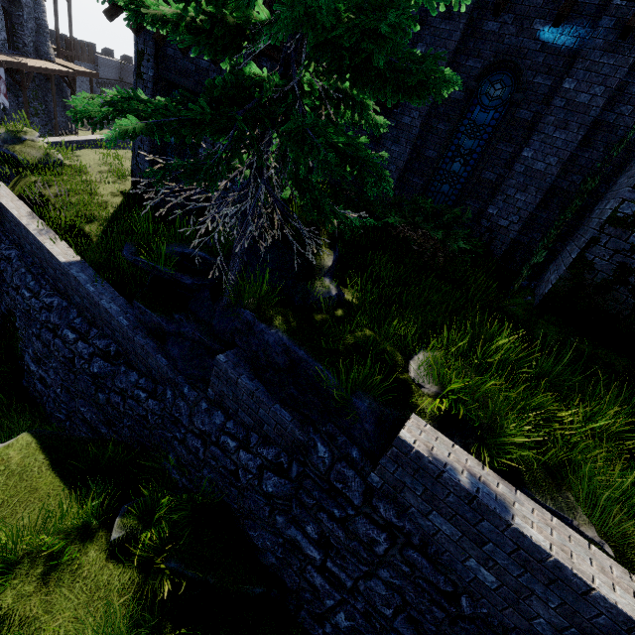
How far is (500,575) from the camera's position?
133 inches

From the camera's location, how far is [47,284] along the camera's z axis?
880cm

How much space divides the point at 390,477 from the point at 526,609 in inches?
70.1

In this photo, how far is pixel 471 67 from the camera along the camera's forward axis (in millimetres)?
8391

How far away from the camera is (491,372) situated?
192 inches

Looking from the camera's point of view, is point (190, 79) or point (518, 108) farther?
point (190, 79)

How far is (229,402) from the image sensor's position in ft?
17.8

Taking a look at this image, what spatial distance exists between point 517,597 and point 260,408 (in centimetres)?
374

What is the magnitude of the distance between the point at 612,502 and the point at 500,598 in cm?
168

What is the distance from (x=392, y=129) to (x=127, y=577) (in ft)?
39.1

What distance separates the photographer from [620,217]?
17.7 ft

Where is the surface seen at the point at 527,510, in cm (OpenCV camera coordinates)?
(221, 203, 334)

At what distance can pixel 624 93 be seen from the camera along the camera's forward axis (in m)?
7.00

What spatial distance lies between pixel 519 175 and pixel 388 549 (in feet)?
29.5

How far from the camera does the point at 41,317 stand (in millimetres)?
8406

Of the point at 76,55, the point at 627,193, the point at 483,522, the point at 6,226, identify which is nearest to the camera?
the point at 483,522

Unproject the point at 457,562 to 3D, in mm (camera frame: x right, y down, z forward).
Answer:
(1610, 2804, 3641)

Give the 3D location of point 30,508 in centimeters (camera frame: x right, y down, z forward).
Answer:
(-461, 306, 509)

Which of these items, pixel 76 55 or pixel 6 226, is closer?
pixel 6 226

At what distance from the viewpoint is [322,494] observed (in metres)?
4.39

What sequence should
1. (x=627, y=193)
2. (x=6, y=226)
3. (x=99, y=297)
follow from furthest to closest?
(x=6, y=226)
(x=99, y=297)
(x=627, y=193)

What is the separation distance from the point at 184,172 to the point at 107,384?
19.2 ft

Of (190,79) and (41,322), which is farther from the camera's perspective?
(190,79)
